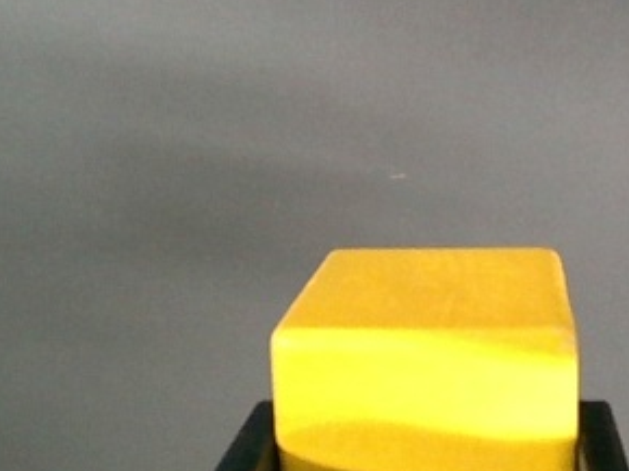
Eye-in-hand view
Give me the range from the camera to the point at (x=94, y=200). 42.3 cm
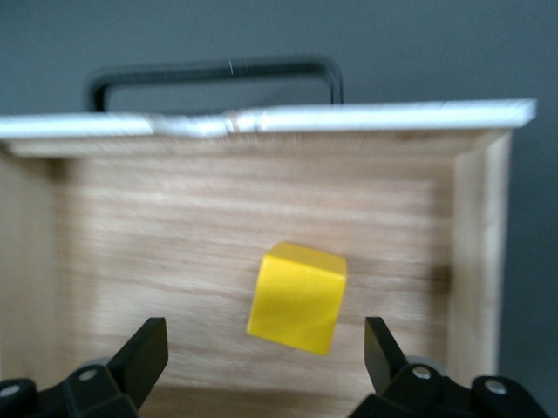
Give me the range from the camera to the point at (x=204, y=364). 26.7 cm
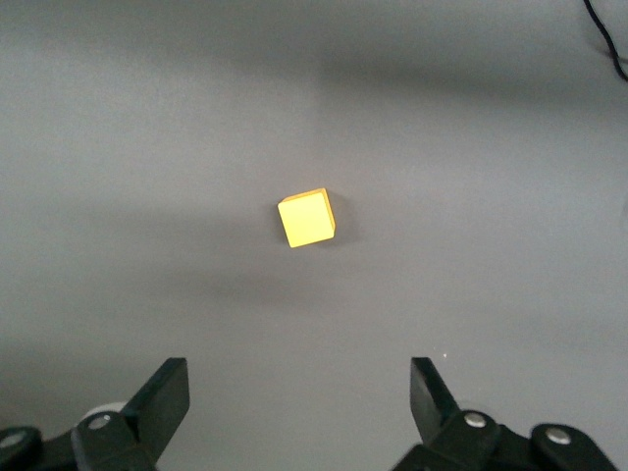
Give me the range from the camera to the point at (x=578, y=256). 44.4 cm
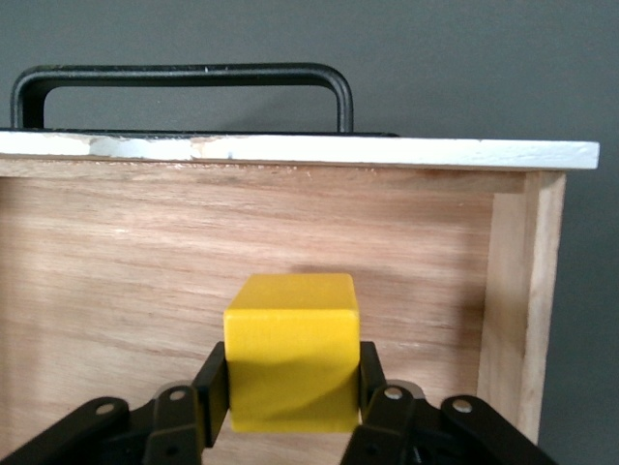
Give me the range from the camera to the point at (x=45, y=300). 22.8 cm
